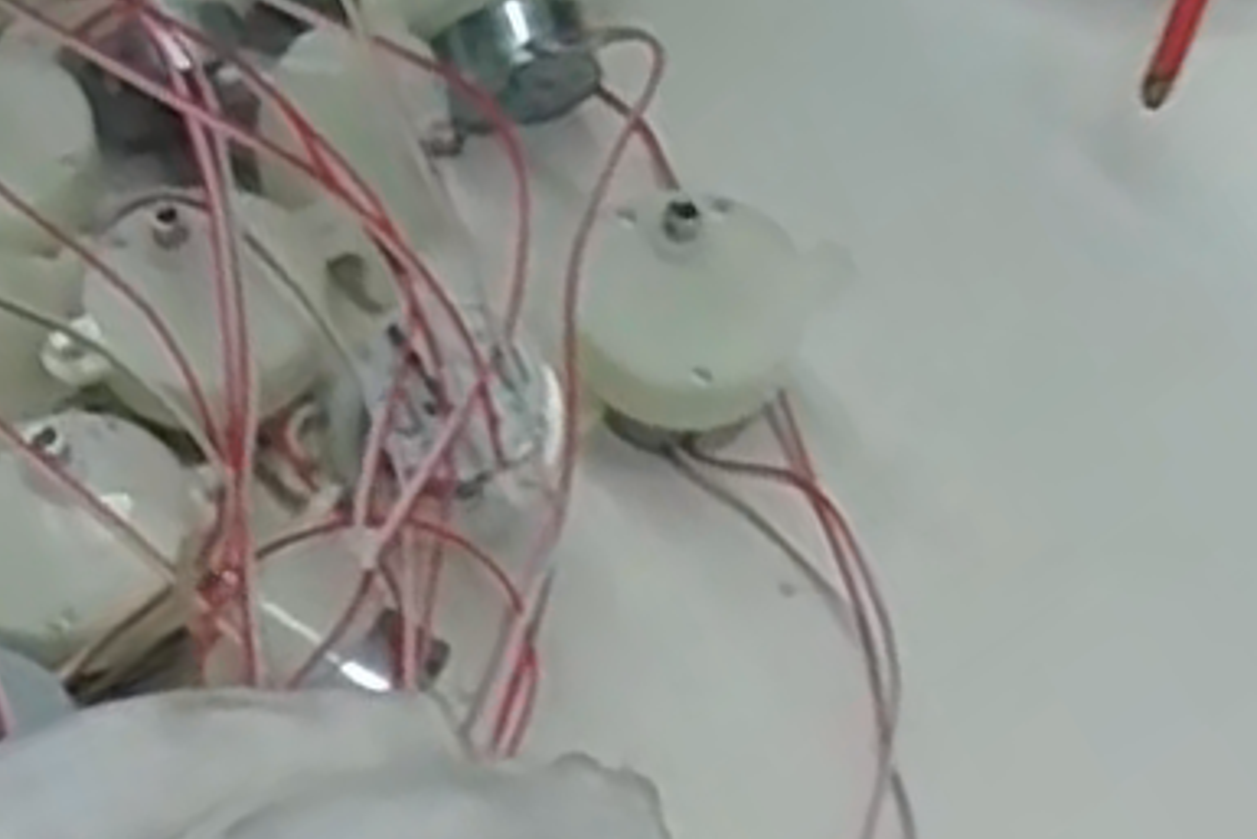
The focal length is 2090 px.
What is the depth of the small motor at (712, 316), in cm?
29.2
